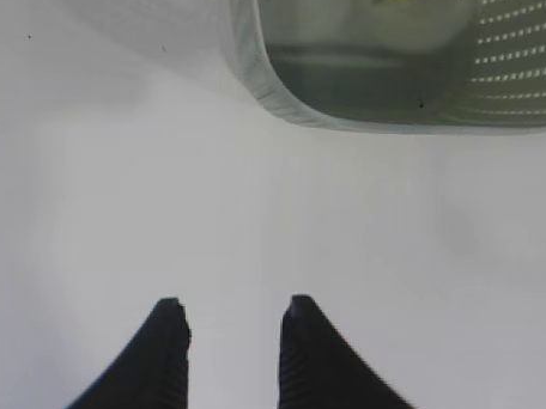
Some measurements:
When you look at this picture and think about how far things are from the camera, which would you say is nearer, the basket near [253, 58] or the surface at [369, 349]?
In the comparison between the basket near [253, 58] and the surface at [369, 349], the closer to the camera is the basket near [253, 58].
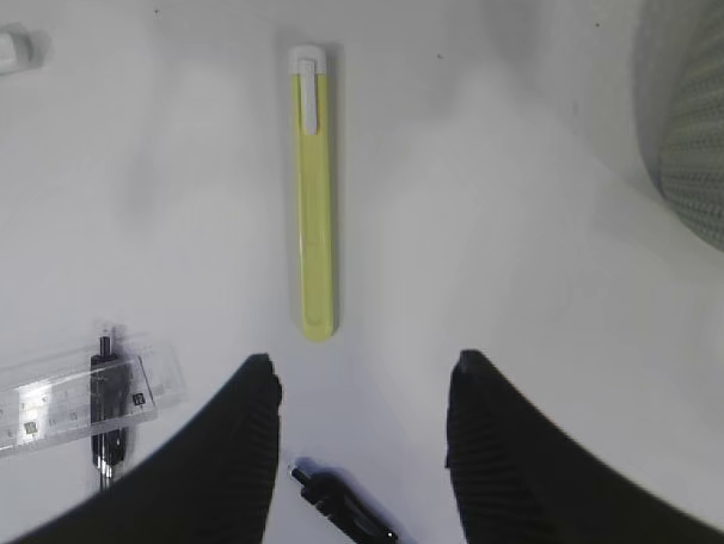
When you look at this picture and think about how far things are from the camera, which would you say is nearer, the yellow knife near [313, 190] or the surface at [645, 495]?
In the comparison between the yellow knife near [313, 190] and the surface at [645, 495], the closer to the camera is the surface at [645, 495].
